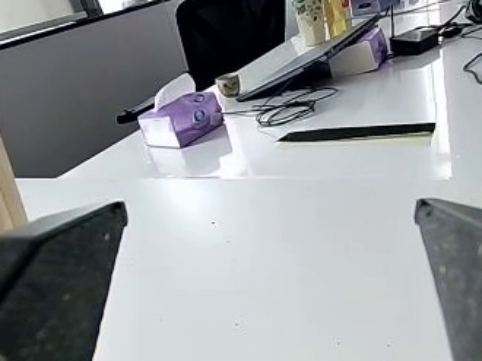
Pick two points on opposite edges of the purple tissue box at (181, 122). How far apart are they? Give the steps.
True span ≈ 14.2 cm
Opposite edges: (145, 139), (218, 105)
Span in pixels = √((218 − 145)² + (139 − 105)²) = 81 px
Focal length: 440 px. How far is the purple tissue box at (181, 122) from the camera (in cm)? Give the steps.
Depth = focal length × true span ÷ span in pixels = 440 × 14.2 ÷ 81 = 77.1 cm
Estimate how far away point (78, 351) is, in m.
0.081
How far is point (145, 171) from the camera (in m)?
0.691
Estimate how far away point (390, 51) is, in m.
0.928
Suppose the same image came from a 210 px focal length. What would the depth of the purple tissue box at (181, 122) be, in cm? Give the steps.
Depth = focal length × true span ÷ span in pixels = 210 × 14.2 ÷ 81 = 36.8 cm
